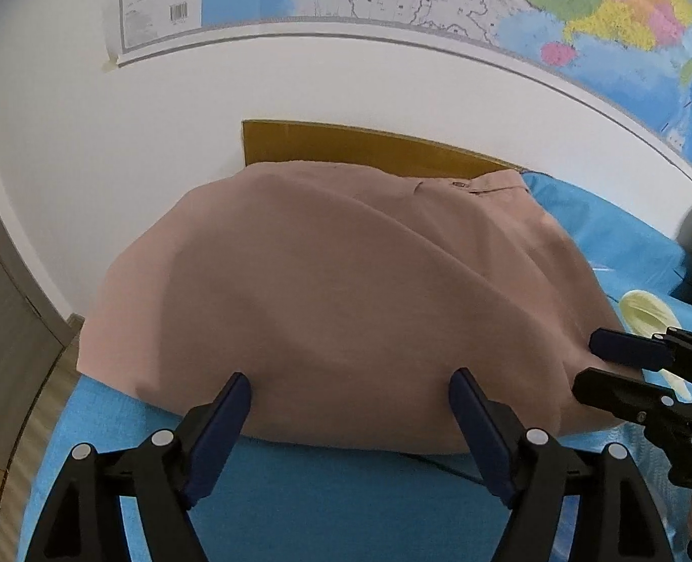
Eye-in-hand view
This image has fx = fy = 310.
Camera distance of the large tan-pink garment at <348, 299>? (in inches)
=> Around 5.0 inches
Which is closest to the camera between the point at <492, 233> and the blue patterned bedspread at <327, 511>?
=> The blue patterned bedspread at <327, 511>
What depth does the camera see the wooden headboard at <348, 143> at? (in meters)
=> Around 0.284 meters
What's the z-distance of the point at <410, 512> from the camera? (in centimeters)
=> Around 10.1 centimeters
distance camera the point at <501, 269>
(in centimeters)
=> Around 14.6 centimeters
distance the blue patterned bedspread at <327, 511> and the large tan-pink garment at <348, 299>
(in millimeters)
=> Around 89 millimeters
